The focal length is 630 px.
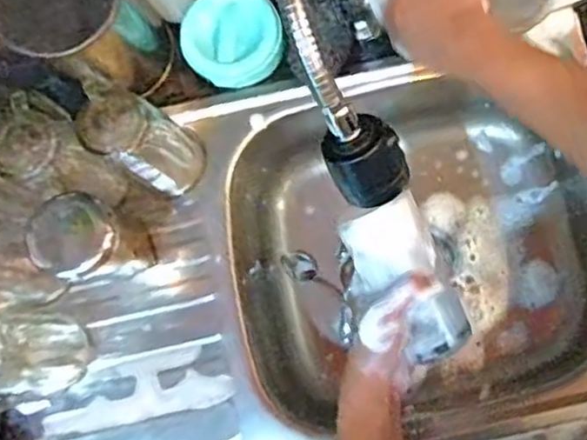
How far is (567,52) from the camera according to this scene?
2.032 feet

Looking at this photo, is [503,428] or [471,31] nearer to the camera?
[471,31]

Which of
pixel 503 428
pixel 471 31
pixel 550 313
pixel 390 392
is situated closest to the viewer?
pixel 471 31

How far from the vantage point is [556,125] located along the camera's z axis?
0.399m

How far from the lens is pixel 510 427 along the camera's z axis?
1.870 feet

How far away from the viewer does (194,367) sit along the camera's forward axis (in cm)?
66.0

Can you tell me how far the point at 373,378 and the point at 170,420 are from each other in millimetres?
242

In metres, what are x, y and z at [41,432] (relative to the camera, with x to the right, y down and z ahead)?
(-0.228, 0.202, 0.679)

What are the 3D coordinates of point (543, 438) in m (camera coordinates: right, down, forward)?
(0.231, 0.204, 0.553)

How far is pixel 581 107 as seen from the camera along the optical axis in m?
0.382

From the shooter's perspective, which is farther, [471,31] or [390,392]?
[390,392]

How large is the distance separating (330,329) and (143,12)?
39.2cm

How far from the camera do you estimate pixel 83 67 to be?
2.219 feet

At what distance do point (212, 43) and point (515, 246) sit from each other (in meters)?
0.399

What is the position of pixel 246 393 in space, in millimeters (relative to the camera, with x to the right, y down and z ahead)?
(-39, 167, 641)

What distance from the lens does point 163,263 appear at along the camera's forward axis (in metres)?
0.687

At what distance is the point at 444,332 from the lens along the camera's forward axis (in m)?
0.507

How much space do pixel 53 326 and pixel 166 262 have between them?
117 millimetres

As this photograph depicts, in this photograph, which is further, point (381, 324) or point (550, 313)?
point (550, 313)

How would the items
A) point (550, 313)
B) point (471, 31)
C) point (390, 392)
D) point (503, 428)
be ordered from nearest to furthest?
point (471, 31) < point (390, 392) < point (503, 428) < point (550, 313)

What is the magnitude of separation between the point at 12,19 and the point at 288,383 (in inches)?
17.39

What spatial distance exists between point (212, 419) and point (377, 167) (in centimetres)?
34.7

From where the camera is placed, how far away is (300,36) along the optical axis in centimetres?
35.2
